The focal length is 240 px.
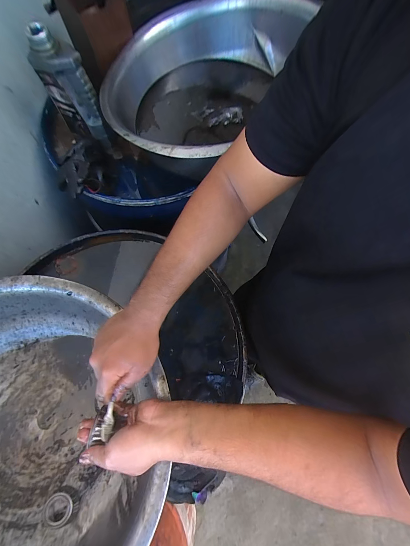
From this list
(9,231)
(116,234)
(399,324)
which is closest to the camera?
(399,324)

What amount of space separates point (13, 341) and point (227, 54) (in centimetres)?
92.1

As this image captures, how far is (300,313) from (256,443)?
15.3cm

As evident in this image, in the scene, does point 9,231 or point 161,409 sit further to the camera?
point 9,231

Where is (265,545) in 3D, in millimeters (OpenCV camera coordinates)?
(285, 1292, 1038)

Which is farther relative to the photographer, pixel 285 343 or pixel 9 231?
pixel 9 231

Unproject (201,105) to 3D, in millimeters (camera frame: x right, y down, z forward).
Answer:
(-8, -423, 650)

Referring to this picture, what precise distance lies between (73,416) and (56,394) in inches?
2.37

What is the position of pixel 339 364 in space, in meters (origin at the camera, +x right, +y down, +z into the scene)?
(0.135, 0.094, 0.235)

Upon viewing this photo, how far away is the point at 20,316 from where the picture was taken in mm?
489

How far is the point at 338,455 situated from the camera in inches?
9.09

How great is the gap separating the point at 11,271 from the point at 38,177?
0.959 feet

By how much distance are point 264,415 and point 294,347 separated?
92mm

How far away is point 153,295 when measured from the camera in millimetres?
331

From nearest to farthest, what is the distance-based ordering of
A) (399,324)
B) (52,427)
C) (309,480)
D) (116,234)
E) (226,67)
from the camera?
(399,324) → (309,480) → (52,427) → (116,234) → (226,67)

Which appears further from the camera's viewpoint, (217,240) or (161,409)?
(217,240)

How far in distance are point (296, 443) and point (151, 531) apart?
0.22 meters

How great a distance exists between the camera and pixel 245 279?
1.49 metres

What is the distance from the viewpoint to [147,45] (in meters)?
0.67

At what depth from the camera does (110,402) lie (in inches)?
12.71

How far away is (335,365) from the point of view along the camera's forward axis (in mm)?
242

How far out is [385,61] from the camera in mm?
169

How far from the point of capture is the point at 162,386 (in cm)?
35.8
